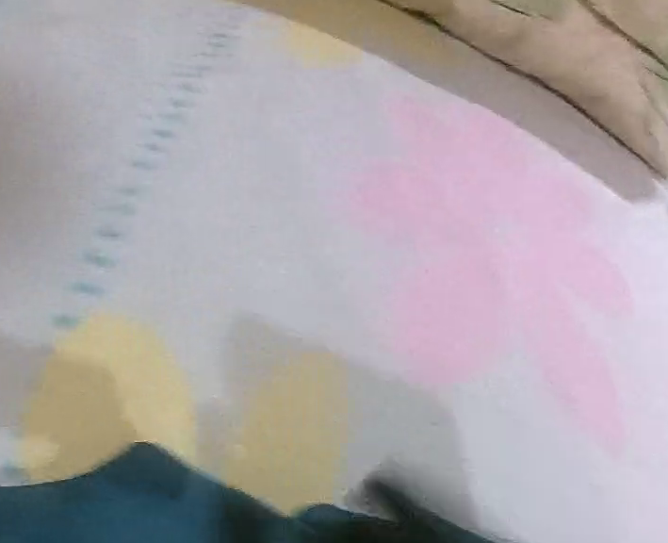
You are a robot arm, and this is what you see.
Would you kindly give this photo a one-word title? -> Fabric
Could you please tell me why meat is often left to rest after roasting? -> Resting helps the meat hold on to its juices when it is carved.
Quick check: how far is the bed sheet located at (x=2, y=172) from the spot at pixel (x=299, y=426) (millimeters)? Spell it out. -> one hundred sixty-seven millimetres
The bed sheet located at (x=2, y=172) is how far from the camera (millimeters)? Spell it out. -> two hundred seventy-nine millimetres
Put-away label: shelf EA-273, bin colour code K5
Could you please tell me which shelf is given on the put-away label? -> Shelf EA-273
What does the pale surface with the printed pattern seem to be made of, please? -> It seems to be made of woven cloth.
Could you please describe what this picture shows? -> It shows a close, slightly blurry view of pale fabric printed with a pink flower, yellow shapes and a line of teal dashes, with dark teal material along the bottom and a beige, dark-lined surface at the top right.
